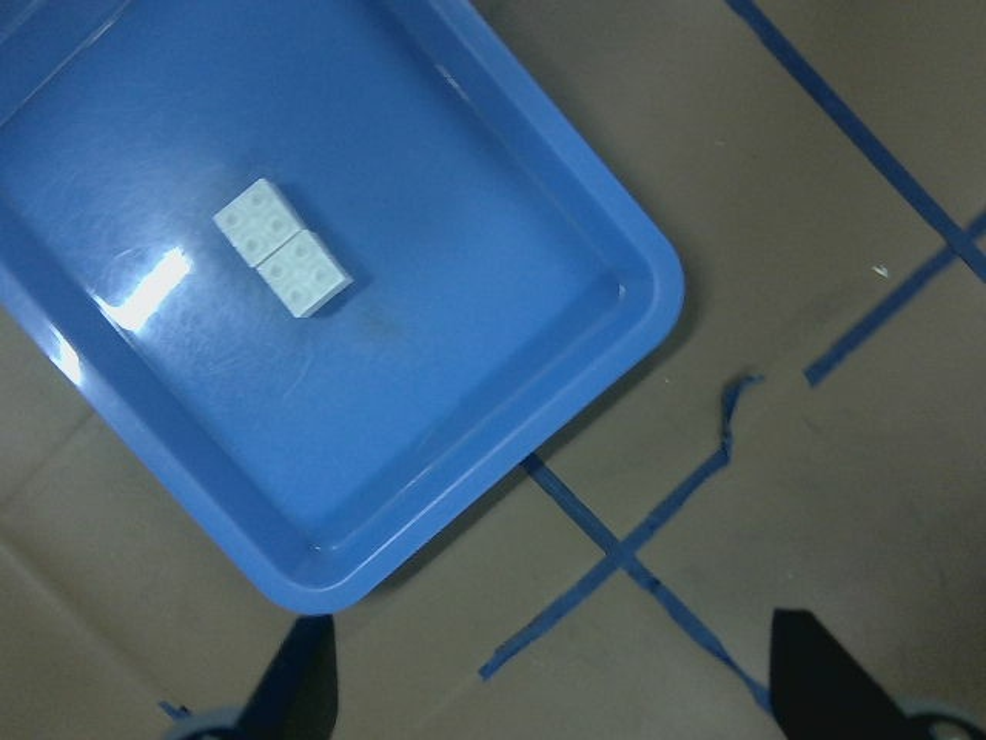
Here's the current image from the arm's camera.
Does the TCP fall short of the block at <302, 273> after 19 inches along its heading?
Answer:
Nope.
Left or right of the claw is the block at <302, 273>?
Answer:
That's left.
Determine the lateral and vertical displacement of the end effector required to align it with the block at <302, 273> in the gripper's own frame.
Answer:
Go 4.3 inches left and 3.5 inches up.
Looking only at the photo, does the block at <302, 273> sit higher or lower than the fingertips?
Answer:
In the photo, the block at <302, 273> appears higher than the fingertips.
